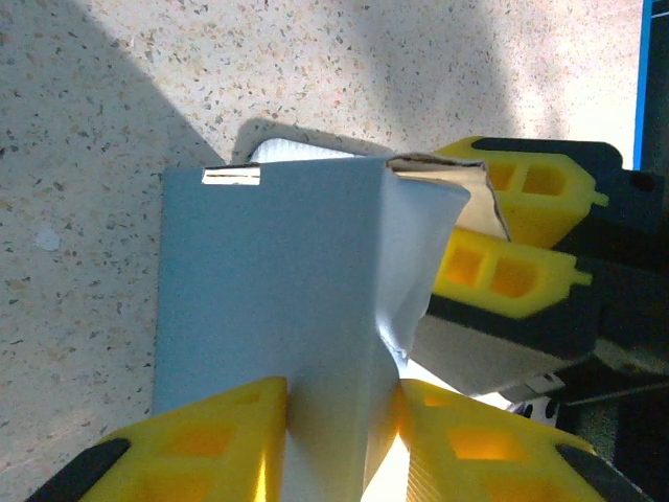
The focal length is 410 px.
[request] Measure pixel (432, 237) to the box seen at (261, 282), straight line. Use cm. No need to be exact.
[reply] 4 cm.
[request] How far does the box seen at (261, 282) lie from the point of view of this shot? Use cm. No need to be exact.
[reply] 10 cm.
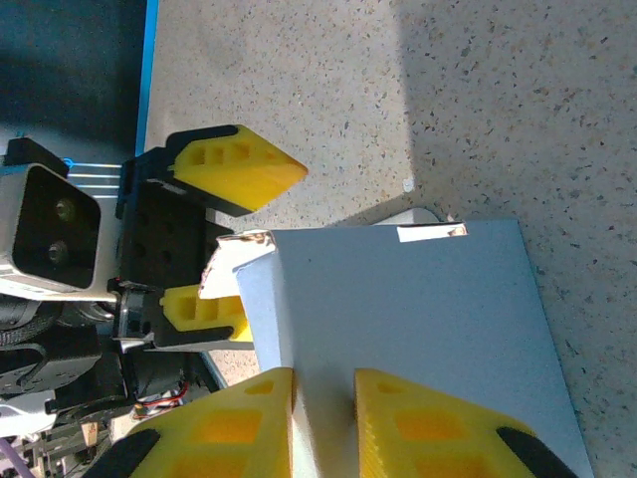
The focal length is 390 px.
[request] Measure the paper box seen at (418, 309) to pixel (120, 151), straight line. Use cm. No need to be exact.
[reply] 64 cm.
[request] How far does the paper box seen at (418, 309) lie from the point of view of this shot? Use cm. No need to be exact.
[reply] 12 cm.
